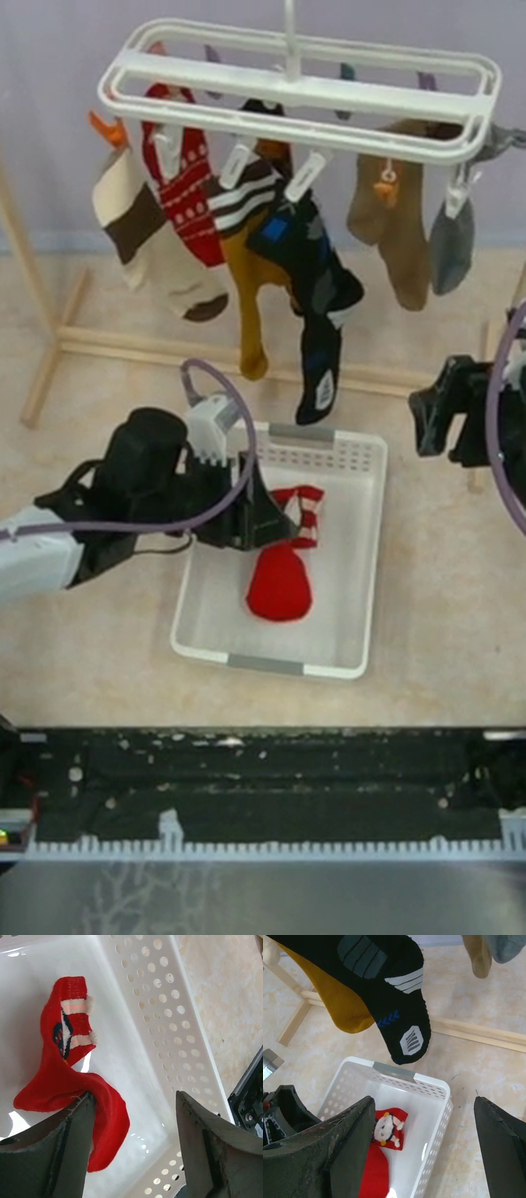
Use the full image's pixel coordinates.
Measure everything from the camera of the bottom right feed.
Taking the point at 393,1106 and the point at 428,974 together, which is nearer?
the point at 393,1106

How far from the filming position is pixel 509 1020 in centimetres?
43.6

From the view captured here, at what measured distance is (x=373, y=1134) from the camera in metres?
0.420

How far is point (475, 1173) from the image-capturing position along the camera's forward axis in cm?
35.8

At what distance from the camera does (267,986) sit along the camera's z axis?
78.8 centimetres

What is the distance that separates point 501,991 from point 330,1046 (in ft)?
1.332

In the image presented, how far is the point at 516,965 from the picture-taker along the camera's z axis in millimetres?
479

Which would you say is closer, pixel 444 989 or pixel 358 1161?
pixel 358 1161

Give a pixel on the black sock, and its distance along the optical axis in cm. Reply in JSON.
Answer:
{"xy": [388, 989], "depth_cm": 31.1}

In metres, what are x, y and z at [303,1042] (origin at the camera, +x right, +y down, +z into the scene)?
(-0.222, -0.059, 0.627)

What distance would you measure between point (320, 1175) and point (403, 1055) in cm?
33.8

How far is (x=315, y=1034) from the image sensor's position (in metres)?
0.622

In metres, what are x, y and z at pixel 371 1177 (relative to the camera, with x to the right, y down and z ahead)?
(-0.037, 0.183, 0.397)

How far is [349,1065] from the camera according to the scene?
1.474ft

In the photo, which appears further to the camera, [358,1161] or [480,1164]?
[480,1164]

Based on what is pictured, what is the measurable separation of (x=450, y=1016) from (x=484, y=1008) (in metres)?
0.072

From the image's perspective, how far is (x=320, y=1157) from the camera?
7.9 centimetres

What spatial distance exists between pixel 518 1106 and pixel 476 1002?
0.234 meters
